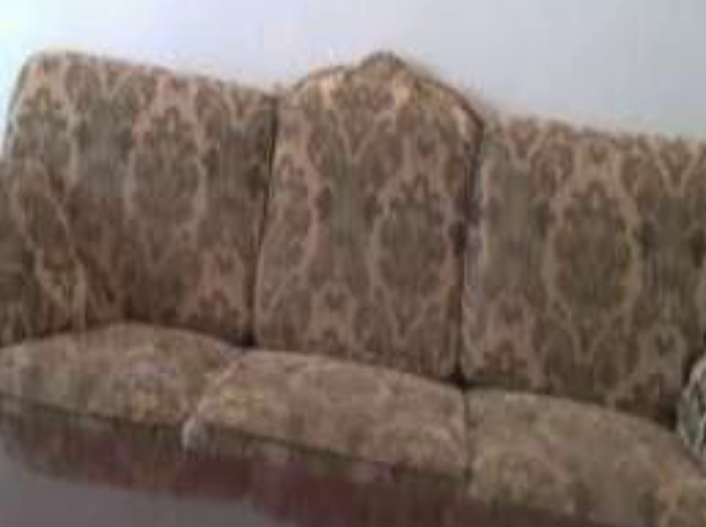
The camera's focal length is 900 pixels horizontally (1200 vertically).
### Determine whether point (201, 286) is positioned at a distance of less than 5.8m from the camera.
Yep.

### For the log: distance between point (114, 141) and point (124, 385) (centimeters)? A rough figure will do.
About 74cm.

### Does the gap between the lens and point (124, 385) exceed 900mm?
Yep.

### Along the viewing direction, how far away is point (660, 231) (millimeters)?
About 2265mm.

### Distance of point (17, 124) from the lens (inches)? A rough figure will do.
About 95in.

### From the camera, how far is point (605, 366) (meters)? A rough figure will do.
About 2.24m.

